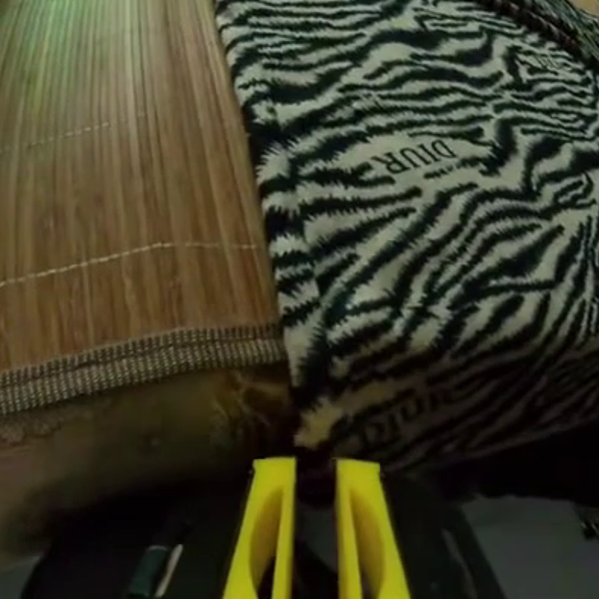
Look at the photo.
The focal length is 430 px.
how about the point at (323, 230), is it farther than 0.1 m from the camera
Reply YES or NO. YES
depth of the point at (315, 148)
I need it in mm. Roughly 241 mm
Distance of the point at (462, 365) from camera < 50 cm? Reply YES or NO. YES
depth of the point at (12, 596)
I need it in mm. Roughly 591 mm
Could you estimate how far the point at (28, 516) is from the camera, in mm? Roughly 164 mm
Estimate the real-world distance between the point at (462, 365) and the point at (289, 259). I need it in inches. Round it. Roughly 4 in
